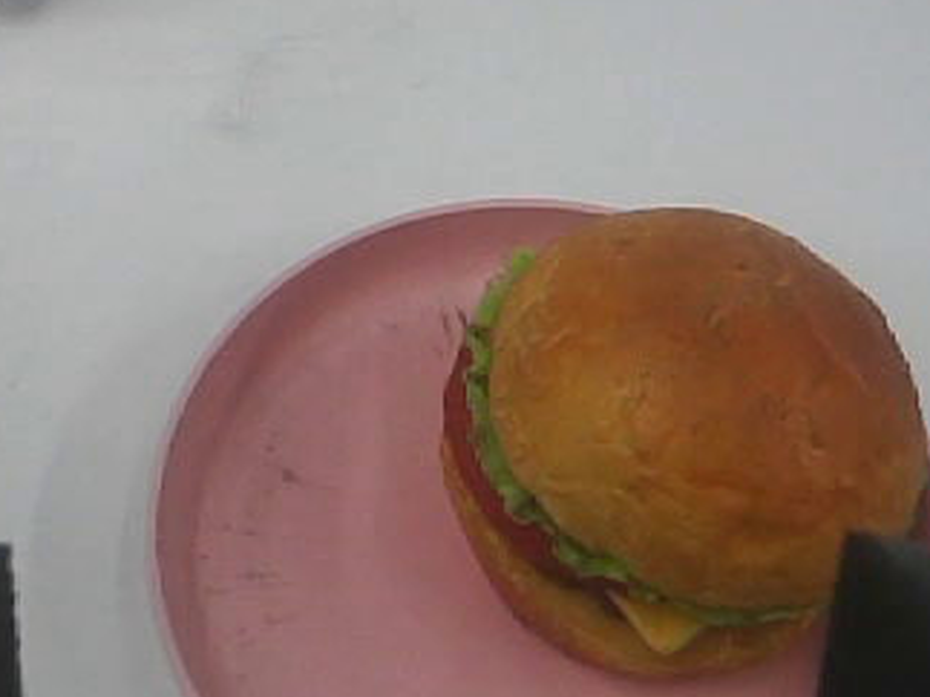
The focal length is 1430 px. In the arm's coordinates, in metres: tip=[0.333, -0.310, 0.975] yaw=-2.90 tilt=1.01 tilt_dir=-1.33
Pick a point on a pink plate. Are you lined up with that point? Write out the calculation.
Pink plate: at (321, 620)
Where the gripper would land if lowered straight down: below the picture
Gap right in the picture ≈ -0.018 m
Gap up in the picture ≈ 0.108 m
Picture right, in the arm's axes = (cos(yaw), sin(yaw)) = (cos(-2.90), sin(-2.90)) = (-0.971, -0.239)
Picture up, in the arm's axes = (-sin(yaw), cos(yaw)) = (0.239, -0.971)
Move = gap right × picture right + gap up × picture up = -0.018 × (-0.971, -0.239) + 0.108 × (0.239, -0.971) = (0.043, -0.101) m
Goal = tip + move = (0.333, -0.310) + (0.043, -0.101) = (0.376, -0.411) m
Distance to move = √(0.043² + (-0.101)²) = 0.110 m
Lined up (within 0.02 m)? 0.110 ≥ 0.02, so no
